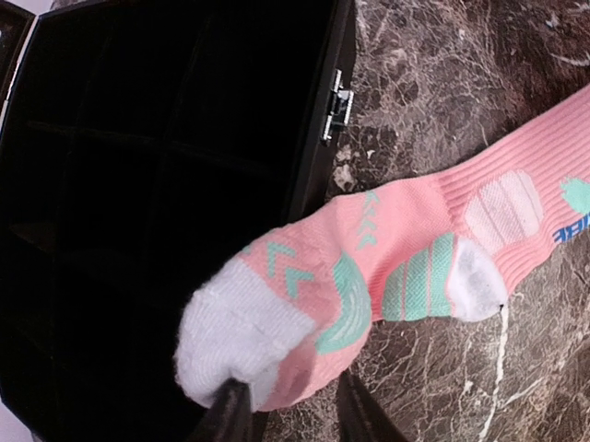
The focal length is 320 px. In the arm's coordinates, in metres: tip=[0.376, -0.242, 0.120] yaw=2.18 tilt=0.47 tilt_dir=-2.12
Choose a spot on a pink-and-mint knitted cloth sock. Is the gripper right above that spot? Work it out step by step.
Pink-and-mint knitted cloth sock: pixel (439, 244)
Where the gripper would land: (297, 382)
Offset right in the image ≈ 0.064 m
Offset up in the image ≈ 0.042 m
Image right, in the arm's axes = (cos(yaw), sin(yaw)) = (cos(2.18), sin(2.18)) = (-0.572, 0.820)
Image up, in the arm's axes = (-sin(yaw), cos(yaw)) = (-0.820, -0.572)
Move = offset right × image right + offset up × image up = 0.064 × (-0.572, 0.820) + 0.042 × (-0.820, -0.572) = (-0.071, 0.028) m
New position = tip + move = (0.376, -0.242) + (-0.071, 0.028) = (0.305, -0.214) m
Distance to move = √((-0.071)² + 0.028²) = 0.076 m
Lined up (within 0.02 m)? 0.076 ≥ 0.02, so no
